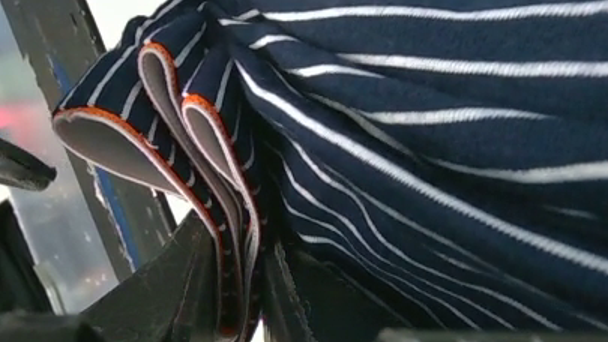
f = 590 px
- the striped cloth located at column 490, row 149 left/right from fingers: 3.2 centimeters to the right
